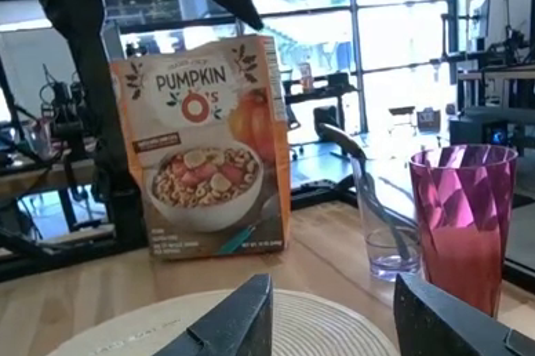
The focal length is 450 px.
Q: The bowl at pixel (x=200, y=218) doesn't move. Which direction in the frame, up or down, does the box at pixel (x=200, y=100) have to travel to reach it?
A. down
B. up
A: A. down
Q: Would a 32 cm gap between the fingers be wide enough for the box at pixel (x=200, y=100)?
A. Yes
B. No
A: A. Yes
